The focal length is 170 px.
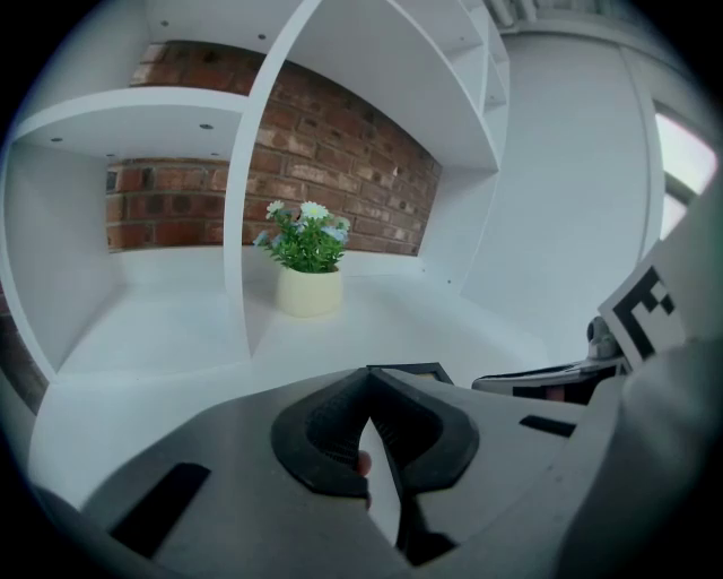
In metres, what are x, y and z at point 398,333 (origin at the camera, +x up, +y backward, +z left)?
(-0.080, -0.300, -0.062)

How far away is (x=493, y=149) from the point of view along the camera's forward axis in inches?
13.85

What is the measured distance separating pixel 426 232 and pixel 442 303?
36.7 centimetres

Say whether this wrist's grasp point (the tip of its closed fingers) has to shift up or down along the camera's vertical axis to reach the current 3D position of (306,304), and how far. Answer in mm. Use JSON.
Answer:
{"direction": "up", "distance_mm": 27}

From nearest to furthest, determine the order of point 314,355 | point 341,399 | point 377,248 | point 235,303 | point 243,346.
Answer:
point 341,399
point 235,303
point 243,346
point 314,355
point 377,248

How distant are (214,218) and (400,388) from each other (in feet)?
1.512

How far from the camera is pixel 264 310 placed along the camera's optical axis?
262mm

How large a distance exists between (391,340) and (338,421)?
0.691 feet

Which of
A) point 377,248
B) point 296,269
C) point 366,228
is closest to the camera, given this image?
point 296,269

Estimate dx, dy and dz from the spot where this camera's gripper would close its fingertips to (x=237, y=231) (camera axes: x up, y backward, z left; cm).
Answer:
(10.1, -0.7, 11.1)

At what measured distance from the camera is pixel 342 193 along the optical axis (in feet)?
1.543

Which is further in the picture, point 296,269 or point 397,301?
point 397,301

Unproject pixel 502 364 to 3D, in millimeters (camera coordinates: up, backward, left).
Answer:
(-155, -275, -281)

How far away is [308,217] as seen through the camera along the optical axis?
20.0 centimetres

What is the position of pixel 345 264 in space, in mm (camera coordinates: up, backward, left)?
(72, -491, 55)

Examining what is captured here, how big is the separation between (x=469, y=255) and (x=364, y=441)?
664 mm

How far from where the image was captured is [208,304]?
0.687 ft

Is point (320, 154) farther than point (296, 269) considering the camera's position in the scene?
Yes

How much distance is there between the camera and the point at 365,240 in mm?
606

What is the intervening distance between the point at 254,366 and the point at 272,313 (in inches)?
4.35

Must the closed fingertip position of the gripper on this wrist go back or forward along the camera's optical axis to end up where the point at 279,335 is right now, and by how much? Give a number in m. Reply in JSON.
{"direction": "forward", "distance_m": 0.112}

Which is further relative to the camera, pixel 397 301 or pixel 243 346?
pixel 397 301

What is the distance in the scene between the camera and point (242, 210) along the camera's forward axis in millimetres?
113

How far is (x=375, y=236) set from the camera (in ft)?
2.069

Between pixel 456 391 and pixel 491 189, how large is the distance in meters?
0.716

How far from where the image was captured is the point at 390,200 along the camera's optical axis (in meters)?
0.595

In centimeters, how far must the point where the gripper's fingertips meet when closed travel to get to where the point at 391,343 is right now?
16.7
